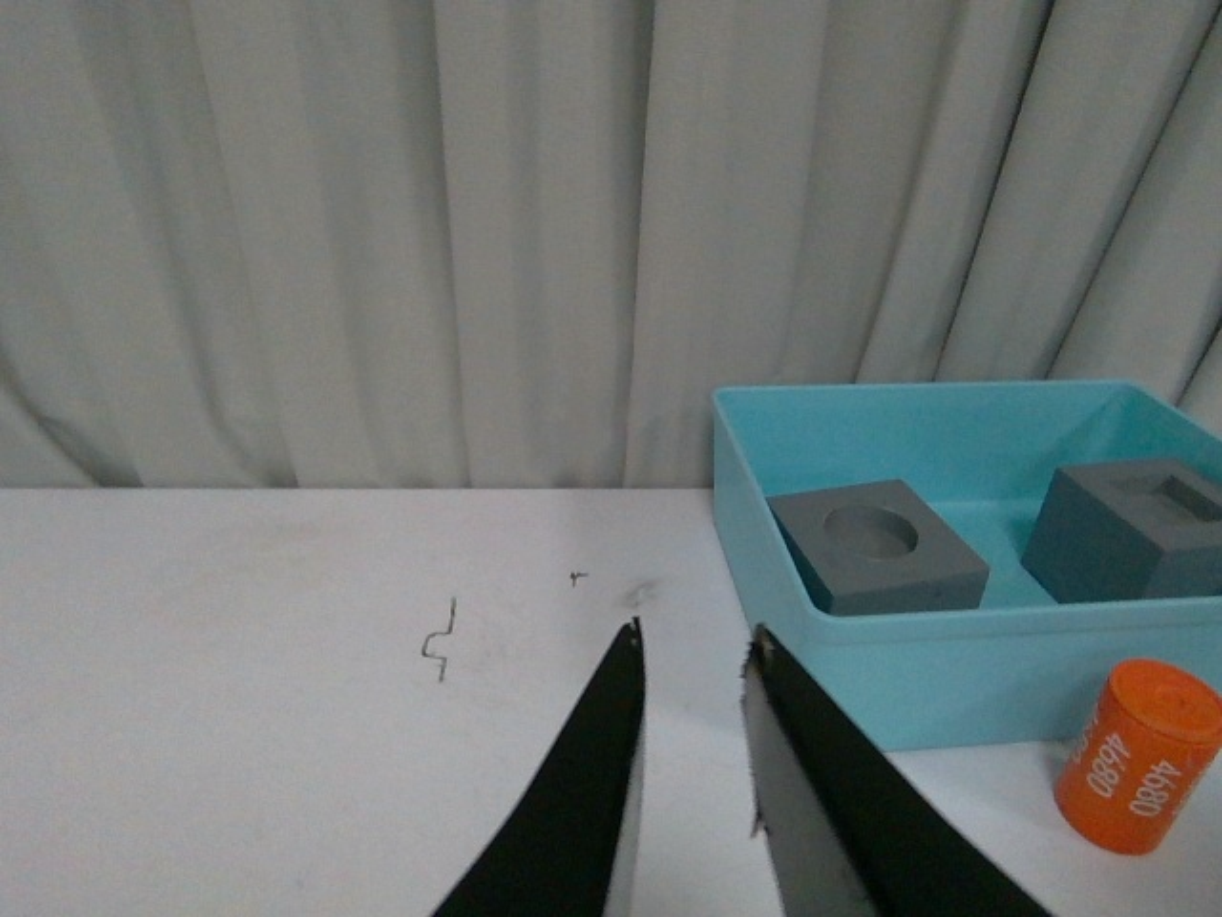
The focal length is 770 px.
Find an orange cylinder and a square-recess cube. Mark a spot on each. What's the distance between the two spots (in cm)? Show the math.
Orange cylinder: pixel (1152, 736), depth ≈ 31.3 cm
Square-recess cube: pixel (1127, 530), depth ≈ 42.9 cm
Offset across the image ≈ 10.3 cm
Depth offset = 42.9 - 31.3 = 11.6 cm
Distance = sqrt(offset across the image^2 + depth offset^2) = sqrt(10.3^2 + 11.6^2) = 15.5 cm
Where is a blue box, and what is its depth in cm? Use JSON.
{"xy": [1012, 669], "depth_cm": 35.9}
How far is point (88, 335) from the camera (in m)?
0.507
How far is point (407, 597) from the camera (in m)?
0.495
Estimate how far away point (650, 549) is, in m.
0.540
